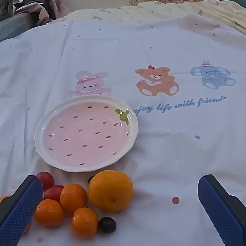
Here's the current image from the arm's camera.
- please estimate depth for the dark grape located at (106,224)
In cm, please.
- 22.0 cm
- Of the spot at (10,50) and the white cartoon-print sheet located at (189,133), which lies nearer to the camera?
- the white cartoon-print sheet located at (189,133)
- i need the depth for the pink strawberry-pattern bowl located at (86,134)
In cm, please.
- 37.0 cm
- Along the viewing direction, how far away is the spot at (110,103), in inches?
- 16.0 in
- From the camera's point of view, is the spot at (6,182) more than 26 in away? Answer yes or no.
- no
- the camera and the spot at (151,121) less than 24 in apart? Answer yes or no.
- yes
